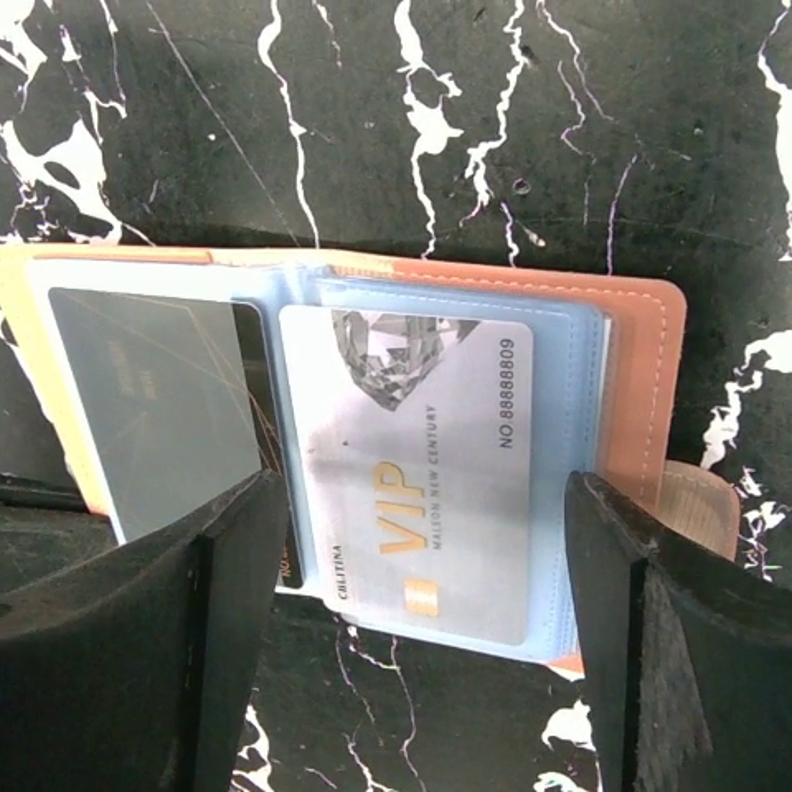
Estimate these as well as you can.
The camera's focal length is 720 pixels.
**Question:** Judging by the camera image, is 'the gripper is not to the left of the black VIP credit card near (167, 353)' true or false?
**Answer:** true

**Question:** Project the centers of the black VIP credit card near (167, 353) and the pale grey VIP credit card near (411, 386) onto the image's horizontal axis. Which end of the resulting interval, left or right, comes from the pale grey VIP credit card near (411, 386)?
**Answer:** right

